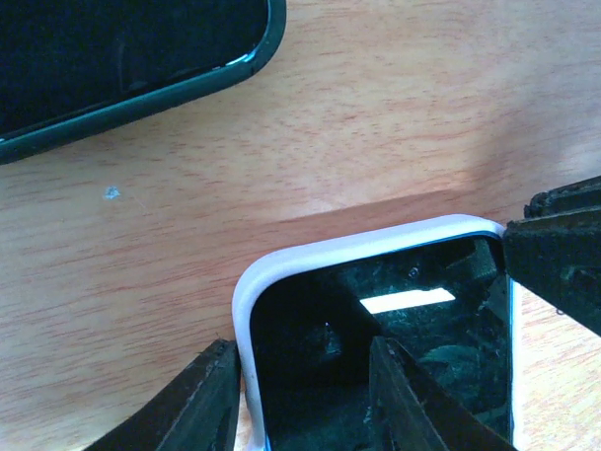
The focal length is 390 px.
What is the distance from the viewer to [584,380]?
13.3 cm

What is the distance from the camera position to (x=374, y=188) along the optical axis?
3.89 inches

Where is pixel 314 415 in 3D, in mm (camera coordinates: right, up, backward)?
(3, -48, -96)

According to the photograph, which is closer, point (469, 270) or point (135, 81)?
point (135, 81)

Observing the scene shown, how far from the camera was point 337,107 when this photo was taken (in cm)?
9.2

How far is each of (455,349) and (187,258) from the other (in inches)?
2.88

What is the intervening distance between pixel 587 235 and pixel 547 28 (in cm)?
6.0

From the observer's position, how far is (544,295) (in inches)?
3.60

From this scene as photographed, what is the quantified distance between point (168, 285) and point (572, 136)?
0.390ft

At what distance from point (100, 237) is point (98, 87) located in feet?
0.107

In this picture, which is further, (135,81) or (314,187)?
(314,187)

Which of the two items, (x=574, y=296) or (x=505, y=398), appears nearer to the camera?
(x=574, y=296)

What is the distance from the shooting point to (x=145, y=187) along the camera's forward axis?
0.086m

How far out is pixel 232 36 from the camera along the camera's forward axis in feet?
0.239

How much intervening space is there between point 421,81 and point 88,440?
12.2 cm

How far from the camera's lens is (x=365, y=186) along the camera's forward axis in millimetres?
98

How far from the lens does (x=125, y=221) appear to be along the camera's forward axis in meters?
0.086

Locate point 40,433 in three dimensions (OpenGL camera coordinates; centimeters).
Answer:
(-6.2, -5.0, -9.2)

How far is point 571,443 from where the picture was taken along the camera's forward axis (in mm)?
138

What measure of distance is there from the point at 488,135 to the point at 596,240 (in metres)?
0.040

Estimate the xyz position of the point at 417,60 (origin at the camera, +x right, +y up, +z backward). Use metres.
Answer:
(0.029, 0.041, -0.094)
